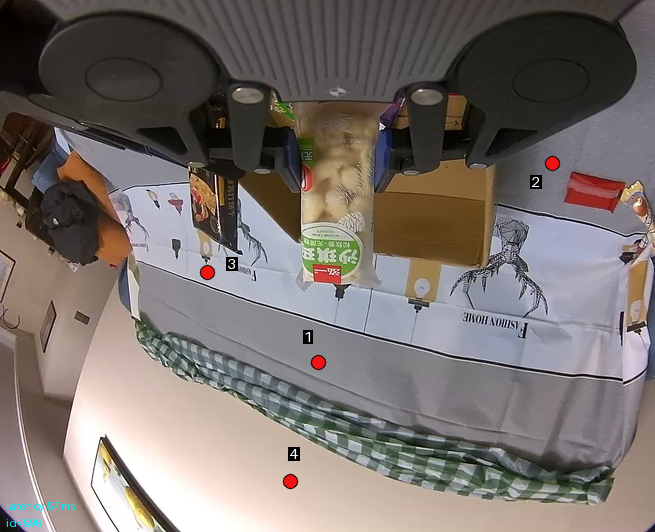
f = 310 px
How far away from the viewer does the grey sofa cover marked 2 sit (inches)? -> approx. 11.4 inches
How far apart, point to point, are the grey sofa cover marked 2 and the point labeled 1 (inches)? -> approx. 22.7 inches
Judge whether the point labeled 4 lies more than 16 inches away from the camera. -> yes
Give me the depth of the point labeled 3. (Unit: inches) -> approx. 33.4 inches
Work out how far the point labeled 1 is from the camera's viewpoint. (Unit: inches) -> approx. 25.3 inches
